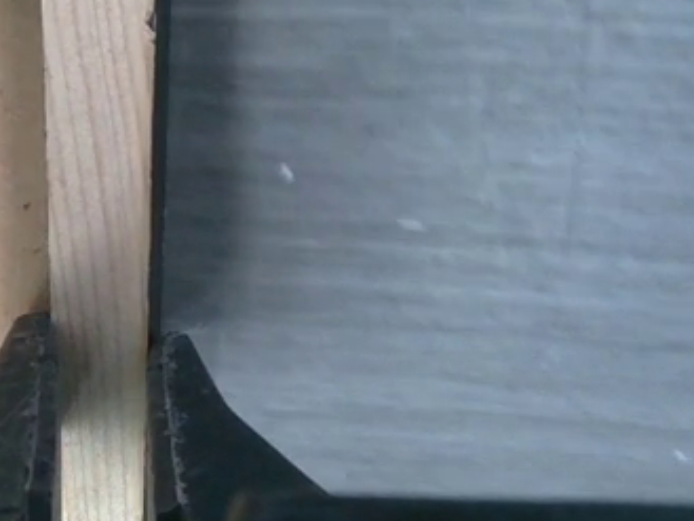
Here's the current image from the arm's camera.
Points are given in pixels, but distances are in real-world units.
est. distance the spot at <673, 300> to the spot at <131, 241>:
86 mm
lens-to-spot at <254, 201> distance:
144 mm
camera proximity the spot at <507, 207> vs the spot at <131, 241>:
The spot at <131, 241>
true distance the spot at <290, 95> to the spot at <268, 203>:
18 mm
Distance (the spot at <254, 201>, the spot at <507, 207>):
38 mm
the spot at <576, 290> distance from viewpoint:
156 mm
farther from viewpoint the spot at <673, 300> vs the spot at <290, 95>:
The spot at <673, 300>
